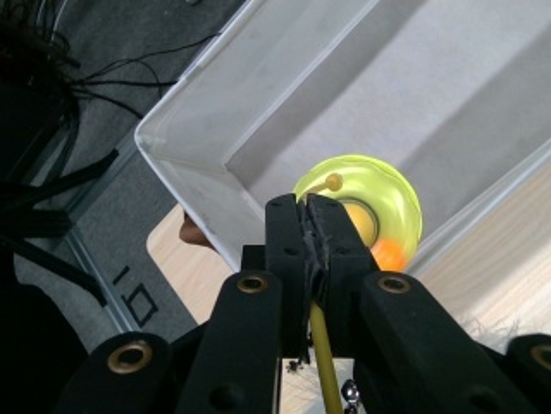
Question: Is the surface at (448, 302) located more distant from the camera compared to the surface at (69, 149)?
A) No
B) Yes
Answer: A

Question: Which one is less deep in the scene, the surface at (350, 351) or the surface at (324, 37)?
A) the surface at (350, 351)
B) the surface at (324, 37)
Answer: A

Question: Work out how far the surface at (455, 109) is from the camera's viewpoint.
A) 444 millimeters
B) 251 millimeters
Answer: A

